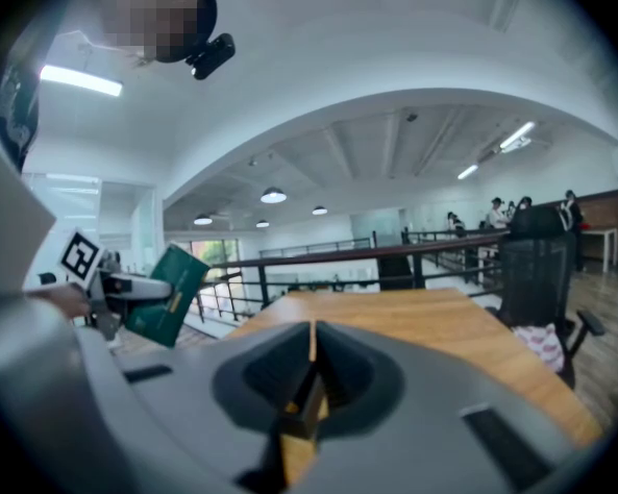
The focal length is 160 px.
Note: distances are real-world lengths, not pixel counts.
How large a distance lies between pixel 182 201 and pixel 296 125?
19.350ft

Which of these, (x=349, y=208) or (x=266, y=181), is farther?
(x=349, y=208)

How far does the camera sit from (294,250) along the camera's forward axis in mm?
7344

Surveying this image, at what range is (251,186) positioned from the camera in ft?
17.555

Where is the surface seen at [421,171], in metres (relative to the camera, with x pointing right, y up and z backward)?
(4.024, 2.710, -4.552)

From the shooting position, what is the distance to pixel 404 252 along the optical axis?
93.2 cm

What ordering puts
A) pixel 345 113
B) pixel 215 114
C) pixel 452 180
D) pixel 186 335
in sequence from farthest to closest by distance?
pixel 452 180
pixel 186 335
pixel 215 114
pixel 345 113

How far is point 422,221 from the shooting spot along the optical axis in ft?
17.116

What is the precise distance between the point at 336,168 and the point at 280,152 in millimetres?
2130

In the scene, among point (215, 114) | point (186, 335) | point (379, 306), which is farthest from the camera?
point (186, 335)

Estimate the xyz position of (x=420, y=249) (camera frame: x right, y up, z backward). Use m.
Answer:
(0.719, -0.019, -0.884)

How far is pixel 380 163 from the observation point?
473.6 cm

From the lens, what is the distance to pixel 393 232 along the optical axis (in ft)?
19.543

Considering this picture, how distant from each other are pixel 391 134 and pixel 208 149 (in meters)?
3.904

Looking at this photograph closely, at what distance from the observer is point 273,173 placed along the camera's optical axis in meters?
4.770

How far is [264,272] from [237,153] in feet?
4.240

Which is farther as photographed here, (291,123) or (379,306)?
(291,123)

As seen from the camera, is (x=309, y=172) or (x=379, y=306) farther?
(x=309, y=172)

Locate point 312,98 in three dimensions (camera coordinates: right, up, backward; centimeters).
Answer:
(1.9, 126.6, -103.5)

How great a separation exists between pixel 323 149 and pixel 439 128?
3.082 m

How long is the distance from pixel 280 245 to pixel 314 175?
12.020 ft

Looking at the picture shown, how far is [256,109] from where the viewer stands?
4.172ft

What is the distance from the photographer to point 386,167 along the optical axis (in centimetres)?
487.1
